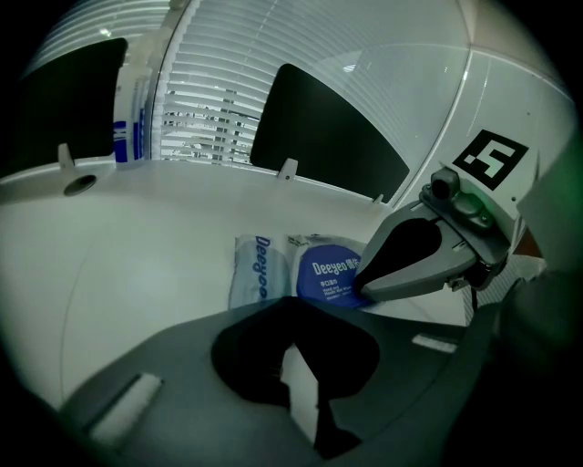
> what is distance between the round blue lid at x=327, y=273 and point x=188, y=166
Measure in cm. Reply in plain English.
Best guess: 33.1 centimeters.
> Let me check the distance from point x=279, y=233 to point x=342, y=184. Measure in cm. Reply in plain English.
Roughly 36.0 centimeters in a straight line.
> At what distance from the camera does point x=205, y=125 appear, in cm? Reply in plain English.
It's roughly 21.2 centimeters from the lens.
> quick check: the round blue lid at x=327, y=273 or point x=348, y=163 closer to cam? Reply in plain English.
The round blue lid at x=327, y=273 is closer to the camera.
